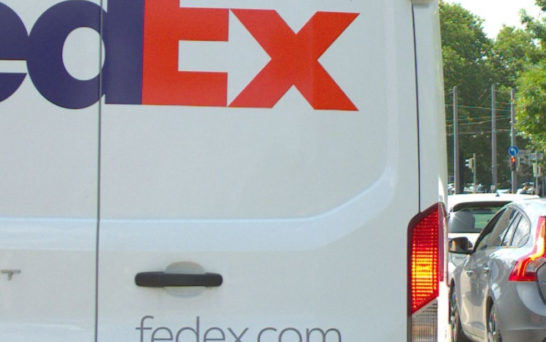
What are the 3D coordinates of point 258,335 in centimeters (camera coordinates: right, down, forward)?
(-4, 44, 514)

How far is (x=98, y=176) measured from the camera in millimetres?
5209

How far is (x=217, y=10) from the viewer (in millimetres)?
5211

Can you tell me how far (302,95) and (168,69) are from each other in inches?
14.7

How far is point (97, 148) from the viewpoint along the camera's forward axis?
5227 mm

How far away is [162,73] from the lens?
520cm

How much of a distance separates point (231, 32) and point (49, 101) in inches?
20.9

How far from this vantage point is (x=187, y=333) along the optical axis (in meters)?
5.12

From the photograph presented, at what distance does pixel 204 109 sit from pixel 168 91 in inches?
4.8

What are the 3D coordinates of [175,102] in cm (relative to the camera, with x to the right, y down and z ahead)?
(-26, -19, 518)

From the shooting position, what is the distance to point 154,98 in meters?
5.22

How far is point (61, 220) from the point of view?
5.15m

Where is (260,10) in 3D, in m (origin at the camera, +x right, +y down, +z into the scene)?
(-0.03, -0.43, 5.23)

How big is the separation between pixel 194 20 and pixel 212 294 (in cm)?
75

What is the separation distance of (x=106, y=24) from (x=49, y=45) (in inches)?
6.5

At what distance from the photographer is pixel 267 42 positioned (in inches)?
207

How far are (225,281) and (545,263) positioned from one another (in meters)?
9.41

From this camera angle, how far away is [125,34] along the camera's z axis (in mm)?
5210
